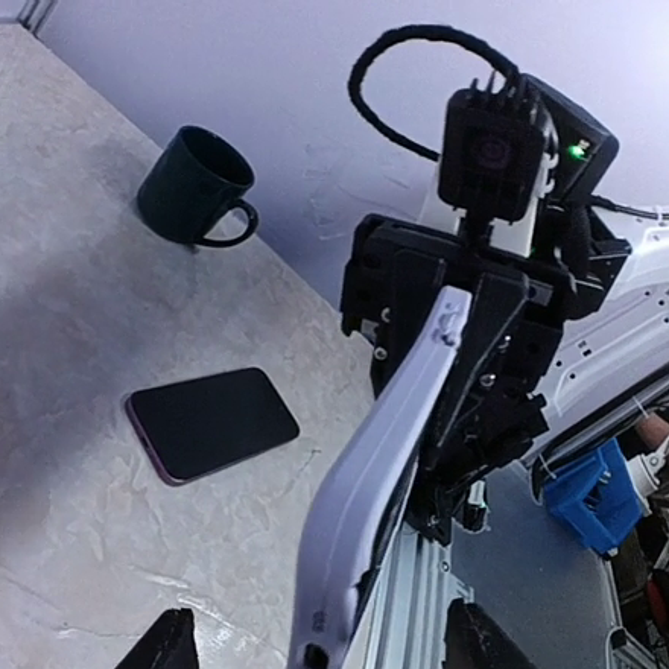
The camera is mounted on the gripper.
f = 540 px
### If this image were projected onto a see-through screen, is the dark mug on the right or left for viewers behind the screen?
right

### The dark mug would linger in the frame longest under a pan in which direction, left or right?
left

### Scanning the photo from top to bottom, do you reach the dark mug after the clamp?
no

